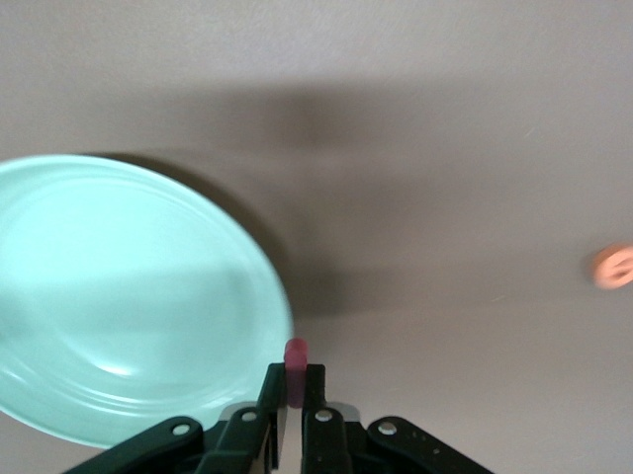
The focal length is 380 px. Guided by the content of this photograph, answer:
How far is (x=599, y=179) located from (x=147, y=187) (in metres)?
0.241

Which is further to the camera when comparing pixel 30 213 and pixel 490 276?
pixel 490 276

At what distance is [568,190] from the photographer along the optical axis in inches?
8.34

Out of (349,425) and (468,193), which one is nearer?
(349,425)

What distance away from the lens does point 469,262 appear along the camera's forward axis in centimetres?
22.9

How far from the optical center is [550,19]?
0.176 meters

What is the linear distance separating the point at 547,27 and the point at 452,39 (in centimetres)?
4.4

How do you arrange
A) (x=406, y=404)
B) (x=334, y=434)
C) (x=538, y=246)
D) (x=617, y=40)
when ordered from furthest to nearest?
(x=406, y=404) → (x=538, y=246) → (x=617, y=40) → (x=334, y=434)

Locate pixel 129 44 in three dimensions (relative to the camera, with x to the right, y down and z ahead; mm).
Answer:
(-88, -90, 175)

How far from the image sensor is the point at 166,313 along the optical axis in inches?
9.03

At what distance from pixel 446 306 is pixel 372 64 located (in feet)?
0.491

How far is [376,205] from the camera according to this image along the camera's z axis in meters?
0.212

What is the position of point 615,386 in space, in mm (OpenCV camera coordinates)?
(216, 106, 277)

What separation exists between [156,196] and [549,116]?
8.04 inches

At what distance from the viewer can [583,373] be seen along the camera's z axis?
270 millimetres

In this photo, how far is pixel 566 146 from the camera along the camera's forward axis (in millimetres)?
202

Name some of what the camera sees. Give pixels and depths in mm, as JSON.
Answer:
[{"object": "green plate", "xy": [119, 296], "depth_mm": 223}]

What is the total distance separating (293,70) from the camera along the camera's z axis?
7.15 inches
